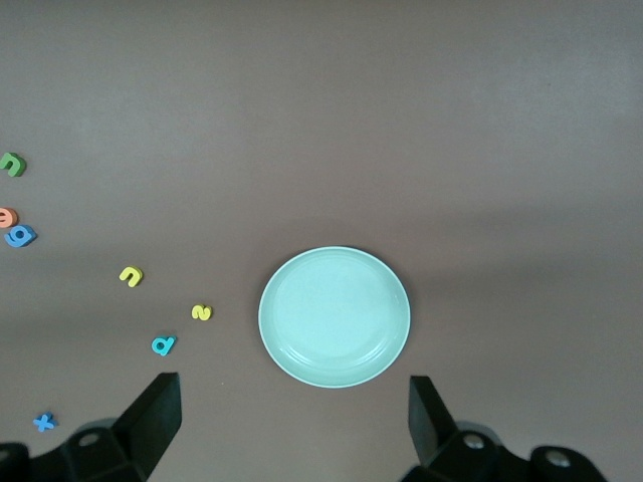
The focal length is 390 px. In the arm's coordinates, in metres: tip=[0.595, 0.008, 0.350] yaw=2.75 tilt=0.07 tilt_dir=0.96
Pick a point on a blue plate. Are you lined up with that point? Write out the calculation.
Blue plate: at (334, 306)
Going straight down, the gripper lands at: (317, 238)
Gap right in the image ≈ 0.021 m
Gap up in the image ≈ -0.094 m
Image right, in the arm's axes = (cos(yaw), sin(yaw)) = (cos(2.75), sin(2.75)) = (-0.924, 0.382)
Image up, in the arm's axes = (-sin(yaw), cos(yaw)) = (-0.382, -0.924)
Move = gap right × image right + gap up × image up = 0.021 × (-0.924, 0.382) + (-0.094) × (-0.382, -0.924) = (0.017, 0.095) m
Target = tip + move = (0.595, 0.008) + (0.017, 0.095) = (0.612, 0.103) m
Distance to move = √(0.017² + 0.095²) = 0.097 m
Lined up (within 0.02 m)? 0.097 ≥ 0.02, so no
